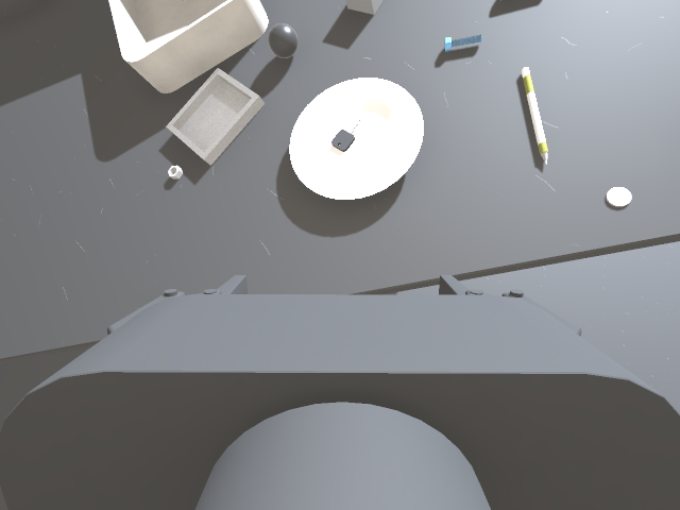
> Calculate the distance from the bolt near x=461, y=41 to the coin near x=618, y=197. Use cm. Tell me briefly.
It comes to 24.0 centimeters.
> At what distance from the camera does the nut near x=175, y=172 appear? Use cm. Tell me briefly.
Looks like 45.7 centimeters.
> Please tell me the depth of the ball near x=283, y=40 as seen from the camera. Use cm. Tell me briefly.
I'd estimate 43.3 centimeters.
